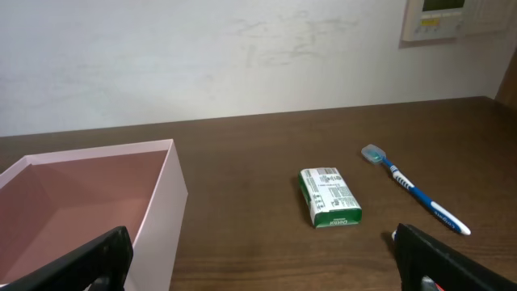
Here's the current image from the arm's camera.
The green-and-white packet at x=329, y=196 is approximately 5.7 centimeters in width.
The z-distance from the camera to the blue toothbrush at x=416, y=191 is 34.0 centimeters.
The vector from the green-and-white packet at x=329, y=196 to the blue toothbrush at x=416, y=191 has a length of 12.2 centimeters.
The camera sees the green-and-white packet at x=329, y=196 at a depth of 31.9 centimeters.
